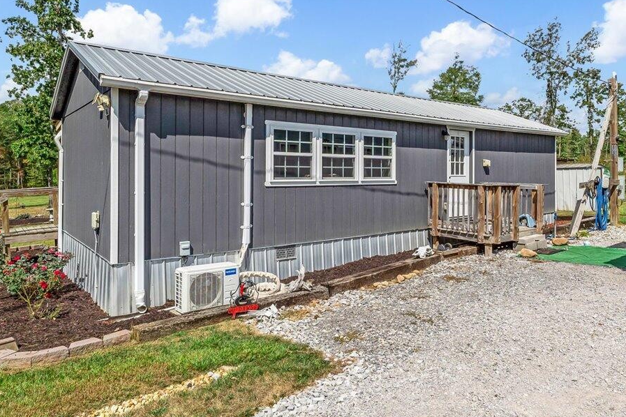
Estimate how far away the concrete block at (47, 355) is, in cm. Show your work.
Endpoints: (31, 359), (68, 352)
Physical size: about 36.6 cm
Size in pixels = sqrt((68 - 31)^2 + (359 - 352)^2) = 38 px
Focal length: about 420 px
Distance = focal length * physical size / size in pixels = 420 * 36.6 / 38 = 404.5 cm
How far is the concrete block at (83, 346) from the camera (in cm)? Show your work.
Endpoints: (68, 350), (103, 341)
Physical size: about 35.7 cm
Size in pixels = sqrt((103 - 68)^2 + (350 - 341)^2) = 36 px
Distance = focal length * physical size / size in pixels = 420 * 35.7 / 36 = 416.5 cm
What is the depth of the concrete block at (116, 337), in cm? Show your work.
Endpoints: (102, 340), (130, 334)
Physical size: about 30.4 cm
Size in pixels = sqrt((130 - 102)^2 + (340 - 334)^2) = 29 px
Distance = focal length * physical size / size in pixels = 420 * 30.4 / 29 = 440.3 cm
